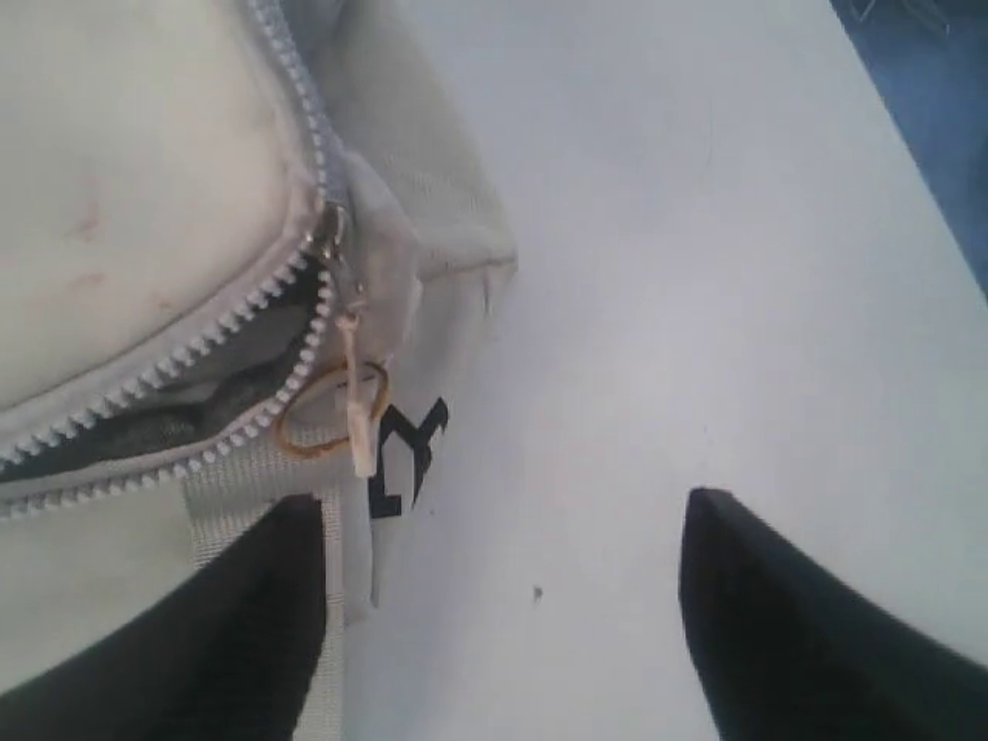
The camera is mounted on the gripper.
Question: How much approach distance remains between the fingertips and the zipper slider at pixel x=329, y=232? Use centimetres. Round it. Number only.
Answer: 5

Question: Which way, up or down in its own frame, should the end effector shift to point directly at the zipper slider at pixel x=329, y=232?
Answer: up

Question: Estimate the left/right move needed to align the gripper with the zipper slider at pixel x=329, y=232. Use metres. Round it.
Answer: 0.03 to the left

